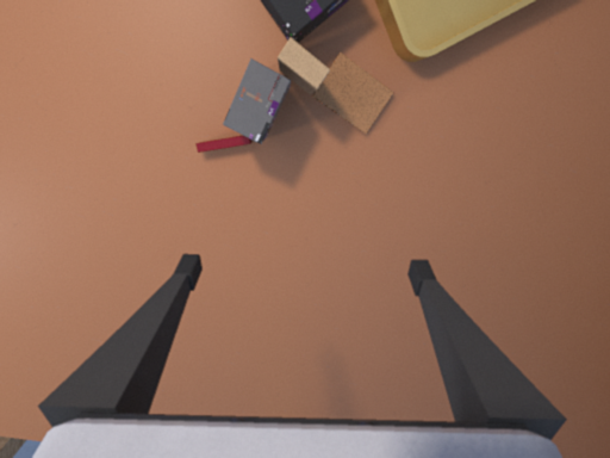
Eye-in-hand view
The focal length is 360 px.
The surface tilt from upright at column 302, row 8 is 90°.
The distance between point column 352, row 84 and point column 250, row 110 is 13.3 centimetres.
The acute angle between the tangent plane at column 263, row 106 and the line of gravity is 90°.
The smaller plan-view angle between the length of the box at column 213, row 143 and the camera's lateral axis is 9°.
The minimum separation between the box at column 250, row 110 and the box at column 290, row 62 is 0.7 centimetres.
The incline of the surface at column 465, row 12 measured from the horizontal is 0°.
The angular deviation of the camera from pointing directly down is 18°.
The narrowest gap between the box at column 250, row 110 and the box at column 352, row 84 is 2.6 centimetres.
